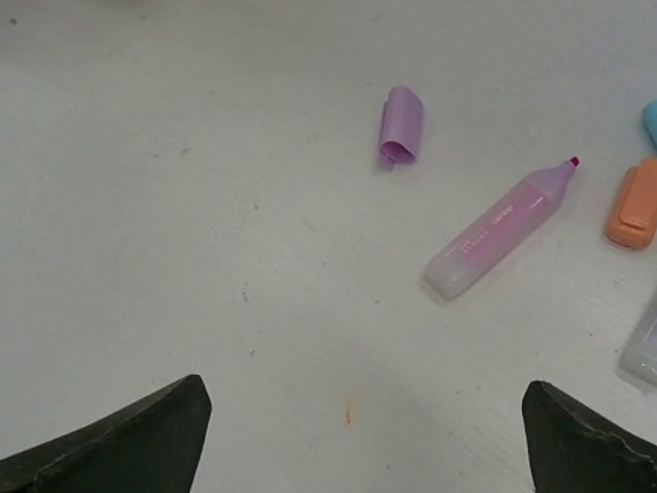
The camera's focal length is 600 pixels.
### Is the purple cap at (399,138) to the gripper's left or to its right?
right

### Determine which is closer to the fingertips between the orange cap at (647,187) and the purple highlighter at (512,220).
purple highlighter

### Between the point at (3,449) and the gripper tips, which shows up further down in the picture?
the point at (3,449)

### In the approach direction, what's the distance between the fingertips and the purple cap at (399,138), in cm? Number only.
20.5

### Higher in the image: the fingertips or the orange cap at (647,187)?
the orange cap at (647,187)

